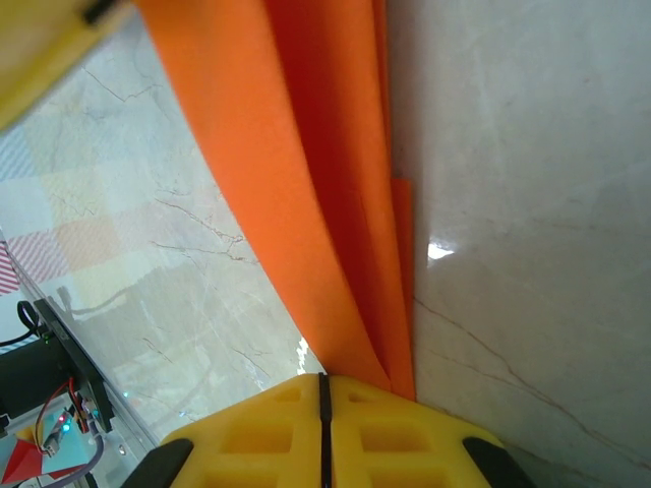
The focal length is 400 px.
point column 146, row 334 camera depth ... 195 millimeters.
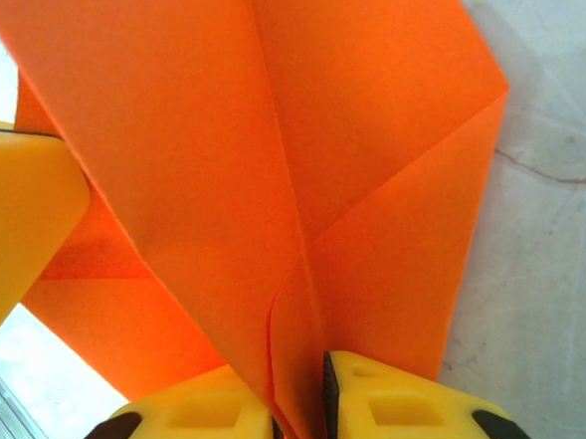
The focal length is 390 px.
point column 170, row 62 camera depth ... 66 millimeters.
